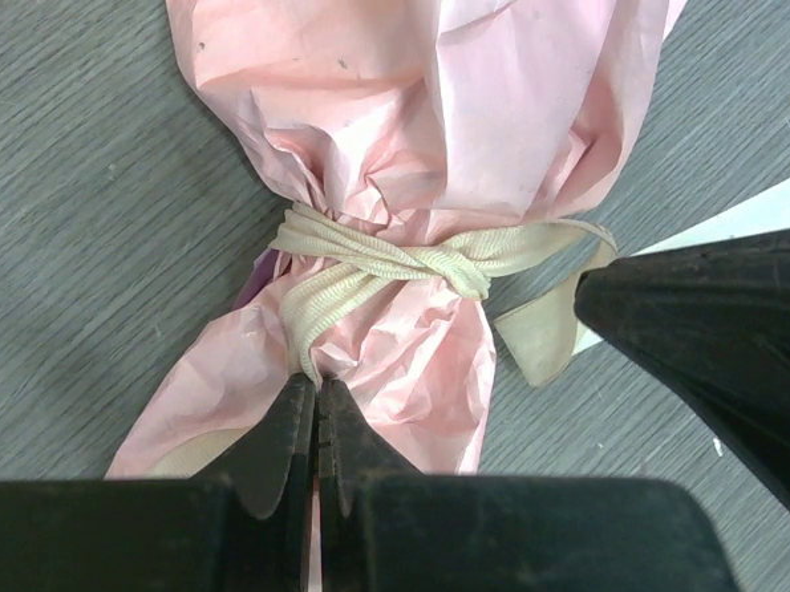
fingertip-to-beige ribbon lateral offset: Right 1.6 inches.
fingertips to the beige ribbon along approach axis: 0.7 inches.
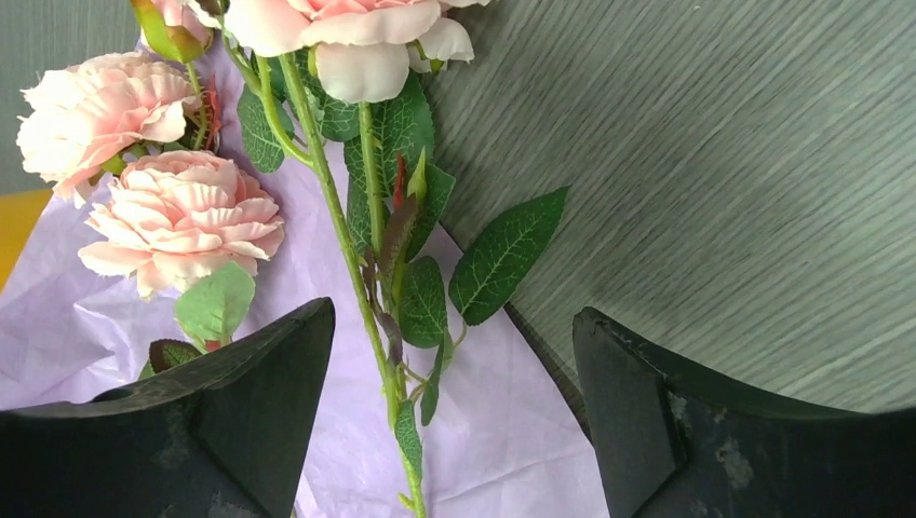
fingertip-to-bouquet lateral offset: Left 1.2 inches.
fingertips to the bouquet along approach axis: 1.3 inches.
